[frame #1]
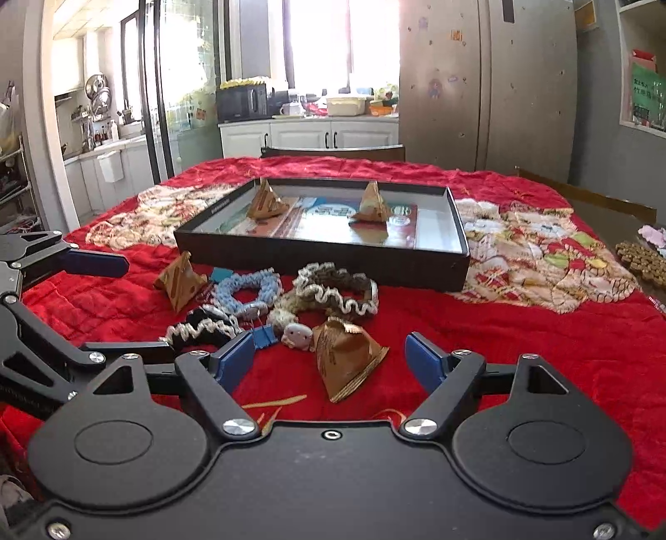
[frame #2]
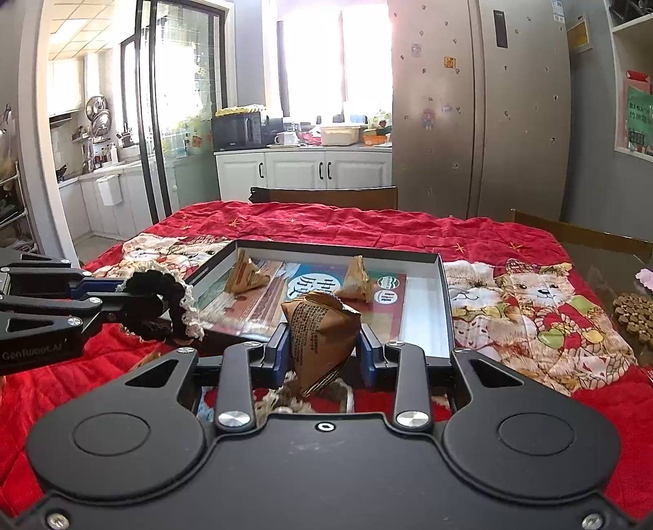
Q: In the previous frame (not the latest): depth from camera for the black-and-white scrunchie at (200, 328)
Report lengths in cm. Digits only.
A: 19.8
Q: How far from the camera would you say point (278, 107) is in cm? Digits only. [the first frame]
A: 206.5
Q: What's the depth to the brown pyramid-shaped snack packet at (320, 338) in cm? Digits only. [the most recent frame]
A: 12.6
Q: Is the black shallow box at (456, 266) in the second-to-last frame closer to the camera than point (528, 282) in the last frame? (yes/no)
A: yes
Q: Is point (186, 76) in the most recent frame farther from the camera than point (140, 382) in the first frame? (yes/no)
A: yes
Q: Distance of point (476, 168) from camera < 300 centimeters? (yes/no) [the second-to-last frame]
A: yes
